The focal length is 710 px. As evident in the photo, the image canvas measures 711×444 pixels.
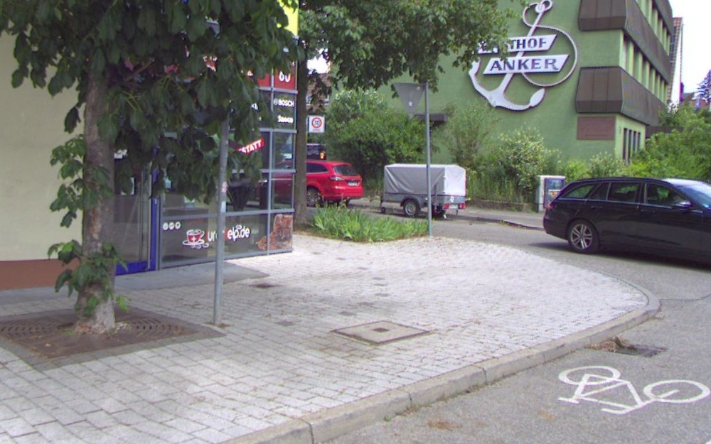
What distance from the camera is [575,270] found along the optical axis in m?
11.9

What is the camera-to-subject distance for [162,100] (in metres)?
5.49

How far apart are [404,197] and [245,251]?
11.1 metres

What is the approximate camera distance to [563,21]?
27.1 meters

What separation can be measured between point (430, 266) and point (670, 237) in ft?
14.9

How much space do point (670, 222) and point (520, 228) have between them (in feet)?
17.8

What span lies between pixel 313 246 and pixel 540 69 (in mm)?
17676

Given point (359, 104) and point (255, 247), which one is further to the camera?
point (359, 104)

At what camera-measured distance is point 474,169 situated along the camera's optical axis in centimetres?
2511

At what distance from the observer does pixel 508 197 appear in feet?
79.6

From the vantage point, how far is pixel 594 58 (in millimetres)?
26850

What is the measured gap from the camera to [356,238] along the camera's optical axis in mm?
14301

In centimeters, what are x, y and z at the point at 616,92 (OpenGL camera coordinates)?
(888, 440, -2653)

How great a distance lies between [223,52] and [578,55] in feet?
78.3

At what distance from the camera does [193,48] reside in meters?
5.23

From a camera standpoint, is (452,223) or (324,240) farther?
(452,223)

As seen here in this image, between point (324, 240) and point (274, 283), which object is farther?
point (324, 240)

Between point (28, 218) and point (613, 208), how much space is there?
1071 centimetres

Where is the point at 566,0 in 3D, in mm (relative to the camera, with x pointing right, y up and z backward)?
(7515, 7805, -27105)

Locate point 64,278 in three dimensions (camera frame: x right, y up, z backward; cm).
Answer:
(-256, -50, -594)

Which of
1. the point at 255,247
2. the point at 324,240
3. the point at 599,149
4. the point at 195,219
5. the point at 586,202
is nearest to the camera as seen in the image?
the point at 195,219

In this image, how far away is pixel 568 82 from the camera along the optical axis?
2728 centimetres

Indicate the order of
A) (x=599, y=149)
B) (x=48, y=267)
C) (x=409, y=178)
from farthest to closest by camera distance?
(x=599, y=149)
(x=409, y=178)
(x=48, y=267)
